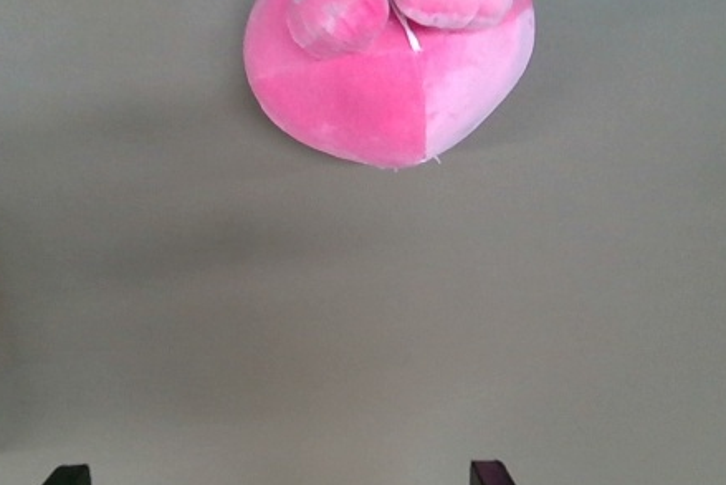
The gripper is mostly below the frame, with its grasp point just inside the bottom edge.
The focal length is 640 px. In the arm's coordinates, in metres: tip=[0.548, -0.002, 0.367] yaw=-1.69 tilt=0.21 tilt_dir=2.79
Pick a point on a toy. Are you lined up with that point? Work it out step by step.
Toy: at (389, 37)
Where the gripper would land: (329, 168)
Offset right in the image: about 0.036 m
Offset up in the image: about 0.102 m
Image right, in the arm's axes = (cos(yaw), sin(yaw)) = (cos(-1.69), sin(-1.69)) = (-0.119, -0.993)
Image up, in the arm's axes = (-sin(yaw), cos(yaw)) = (0.993, -0.119)
Move = offset right * image right + offset up * image up = 0.036 * (-0.119, -0.993) + 0.102 * (0.993, -0.119) = (0.097, -0.048) m
New position = tip + move = (0.548, -0.002) + (0.097, -0.048) = (0.645, -0.050) m
Length of the move = sqrt(0.097^2 + (-0.048)^2) = 0.108 m
Lined up (within 0.02 m)? 0.108 >= 0.02, so no
